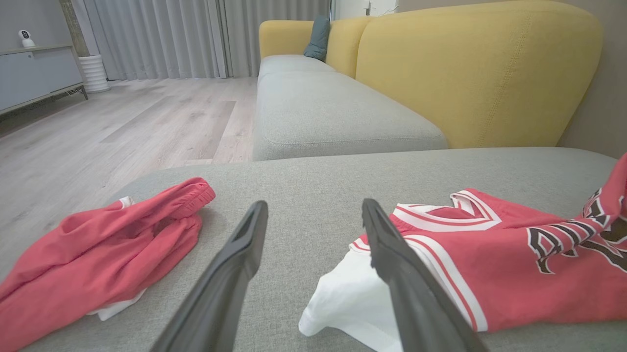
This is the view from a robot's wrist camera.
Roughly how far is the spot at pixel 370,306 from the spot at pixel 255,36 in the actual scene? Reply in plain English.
I'd say 377.8 centimeters.
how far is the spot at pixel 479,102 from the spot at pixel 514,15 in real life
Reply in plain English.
Close to 20.9 centimeters.
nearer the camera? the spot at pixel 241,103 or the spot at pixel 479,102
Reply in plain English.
It's the spot at pixel 479,102.
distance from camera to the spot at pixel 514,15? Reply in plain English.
Roughly 54.8 centimeters from the viewpoint.
